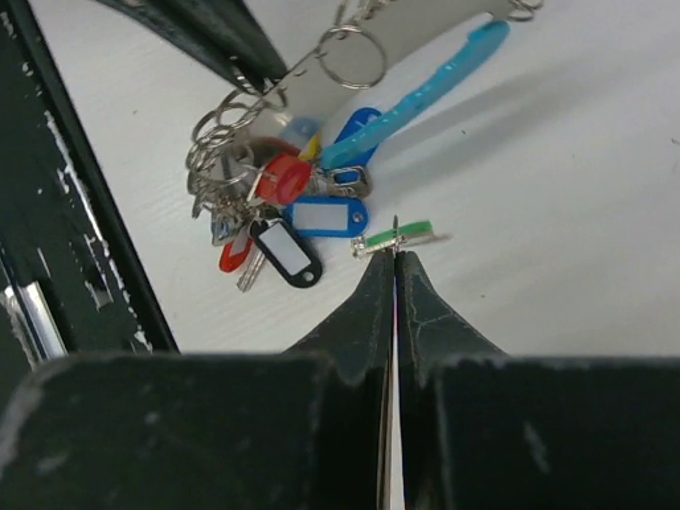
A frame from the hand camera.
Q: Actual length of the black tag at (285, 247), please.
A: 4.6 cm
